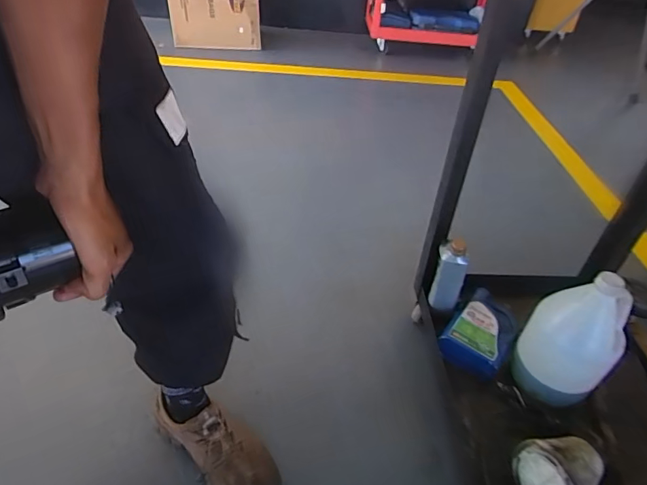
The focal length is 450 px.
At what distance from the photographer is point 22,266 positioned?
38.0 centimetres

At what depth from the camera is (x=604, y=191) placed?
153.1 cm

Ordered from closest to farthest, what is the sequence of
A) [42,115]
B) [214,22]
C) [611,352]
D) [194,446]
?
[42,115], [194,446], [611,352], [214,22]

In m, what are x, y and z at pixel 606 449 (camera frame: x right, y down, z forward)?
(0.550, 0.402, 0.855)

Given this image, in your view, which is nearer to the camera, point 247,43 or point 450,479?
point 450,479

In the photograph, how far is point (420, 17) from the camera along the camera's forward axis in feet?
7.594

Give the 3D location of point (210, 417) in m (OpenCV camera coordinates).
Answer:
(-0.196, 0.305, 0.790)

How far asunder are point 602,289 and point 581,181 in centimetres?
107.5

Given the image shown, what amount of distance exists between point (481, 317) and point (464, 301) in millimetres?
63

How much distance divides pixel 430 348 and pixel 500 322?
169mm

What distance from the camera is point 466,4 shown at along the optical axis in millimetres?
2337

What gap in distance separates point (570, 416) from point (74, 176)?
3.228ft

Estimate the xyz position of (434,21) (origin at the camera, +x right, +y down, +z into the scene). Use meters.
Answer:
(0.575, -1.142, 2.292)

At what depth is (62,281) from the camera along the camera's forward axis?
1.378ft

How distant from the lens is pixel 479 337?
945 mm

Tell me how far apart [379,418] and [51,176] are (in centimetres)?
77.4

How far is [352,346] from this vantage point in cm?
109.4

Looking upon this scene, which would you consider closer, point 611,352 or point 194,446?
point 194,446

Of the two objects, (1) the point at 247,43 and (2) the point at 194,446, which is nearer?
(2) the point at 194,446

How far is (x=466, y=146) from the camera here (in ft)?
2.764

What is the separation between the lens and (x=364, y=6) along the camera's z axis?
2398 millimetres

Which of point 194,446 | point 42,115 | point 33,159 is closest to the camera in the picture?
point 42,115

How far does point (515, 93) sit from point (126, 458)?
2.260 metres
